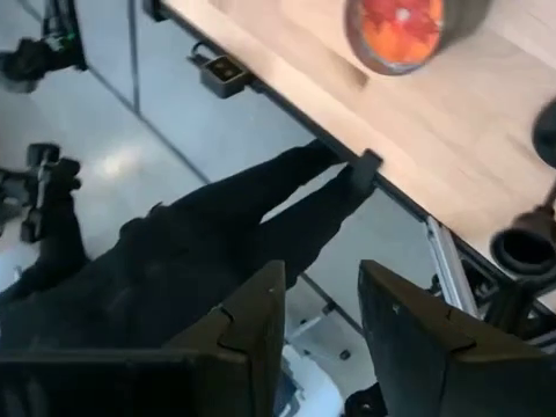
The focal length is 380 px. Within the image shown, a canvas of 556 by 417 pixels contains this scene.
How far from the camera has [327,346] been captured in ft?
7.875

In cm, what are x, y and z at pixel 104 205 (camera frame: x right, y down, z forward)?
(-213.6, -3.4, 461.8)

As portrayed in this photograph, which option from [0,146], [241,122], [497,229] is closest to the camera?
[497,229]

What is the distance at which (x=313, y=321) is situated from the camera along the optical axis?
91.62 inches

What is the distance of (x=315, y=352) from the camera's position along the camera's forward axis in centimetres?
254.5

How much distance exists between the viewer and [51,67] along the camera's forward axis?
782mm

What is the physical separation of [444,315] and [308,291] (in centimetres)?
217.9

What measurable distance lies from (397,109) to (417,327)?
0.360 m

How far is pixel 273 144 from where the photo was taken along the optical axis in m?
1.930

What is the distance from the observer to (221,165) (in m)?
2.379

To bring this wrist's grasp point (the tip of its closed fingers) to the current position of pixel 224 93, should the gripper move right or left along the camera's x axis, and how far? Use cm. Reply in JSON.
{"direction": "left", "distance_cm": 8.2}

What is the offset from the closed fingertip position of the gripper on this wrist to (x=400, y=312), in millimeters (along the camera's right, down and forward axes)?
(13, 1, -34)

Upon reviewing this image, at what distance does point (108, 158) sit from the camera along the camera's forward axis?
371.6 cm

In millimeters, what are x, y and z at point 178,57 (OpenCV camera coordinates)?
(-556, -849, 2104)

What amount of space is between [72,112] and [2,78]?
11.329 feet

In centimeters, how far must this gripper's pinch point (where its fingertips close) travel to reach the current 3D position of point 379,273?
2.1

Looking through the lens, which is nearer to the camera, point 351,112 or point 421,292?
point 421,292

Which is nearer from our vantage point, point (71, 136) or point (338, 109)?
point (338, 109)

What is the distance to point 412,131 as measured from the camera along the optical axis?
0.390m

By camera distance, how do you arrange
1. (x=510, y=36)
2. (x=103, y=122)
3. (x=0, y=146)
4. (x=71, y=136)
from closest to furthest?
(x=510, y=36) < (x=103, y=122) < (x=71, y=136) < (x=0, y=146)

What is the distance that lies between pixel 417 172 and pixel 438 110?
0.250 feet

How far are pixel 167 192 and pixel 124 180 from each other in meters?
0.806

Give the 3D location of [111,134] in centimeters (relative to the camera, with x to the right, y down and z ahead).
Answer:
(-148.5, -65.7, 334.9)

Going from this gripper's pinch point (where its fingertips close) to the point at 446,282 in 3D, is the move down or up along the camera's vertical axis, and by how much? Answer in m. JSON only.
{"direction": "down", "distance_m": 0.062}

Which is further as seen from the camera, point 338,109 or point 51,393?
point 338,109

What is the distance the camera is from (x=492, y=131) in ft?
1.101

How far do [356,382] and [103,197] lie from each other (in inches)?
140.37
